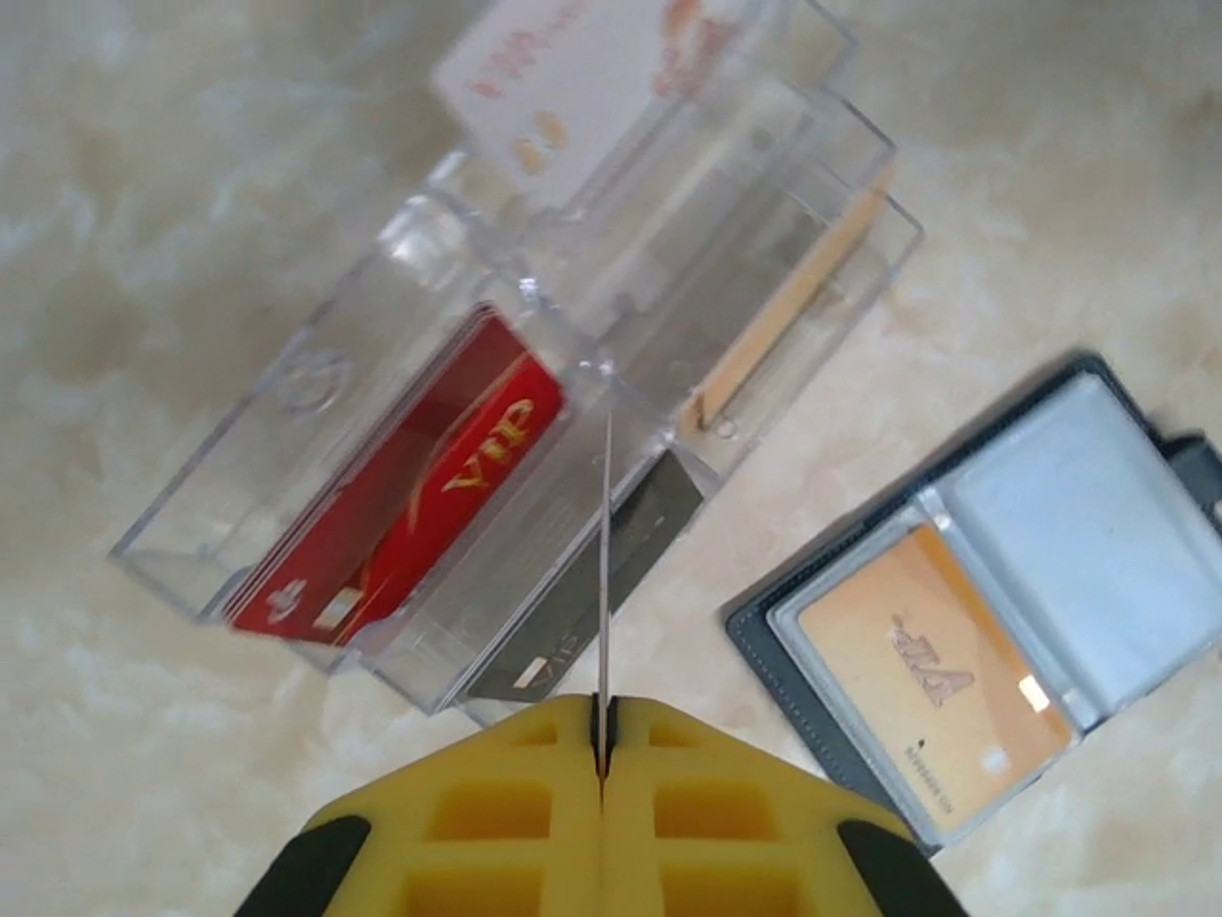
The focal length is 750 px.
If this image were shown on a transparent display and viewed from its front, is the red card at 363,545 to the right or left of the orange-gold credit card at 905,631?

left

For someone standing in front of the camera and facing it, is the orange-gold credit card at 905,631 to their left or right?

left

